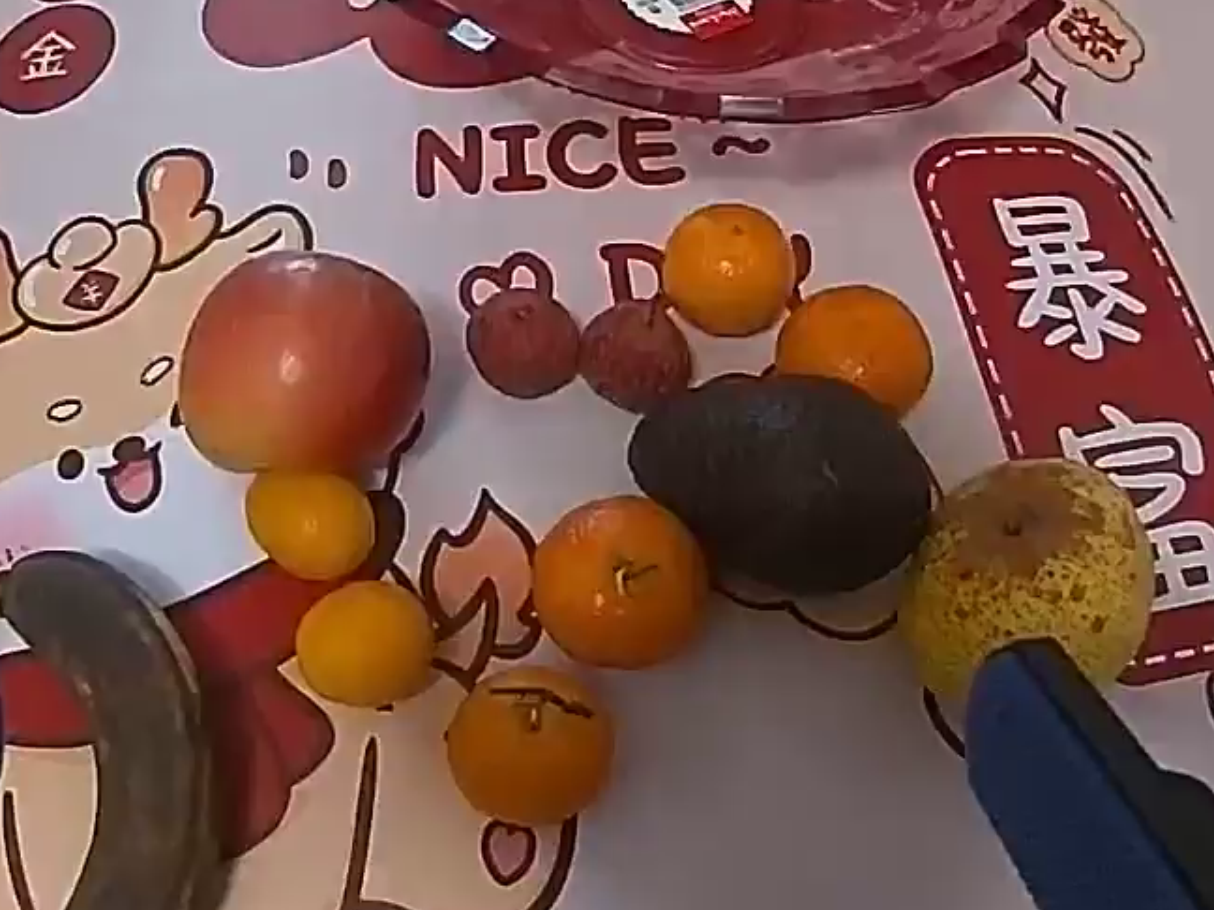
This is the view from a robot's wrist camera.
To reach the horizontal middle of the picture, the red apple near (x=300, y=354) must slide right.
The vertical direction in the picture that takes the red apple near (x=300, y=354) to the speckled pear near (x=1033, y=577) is down.
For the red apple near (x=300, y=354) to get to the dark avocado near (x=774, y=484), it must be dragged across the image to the right.
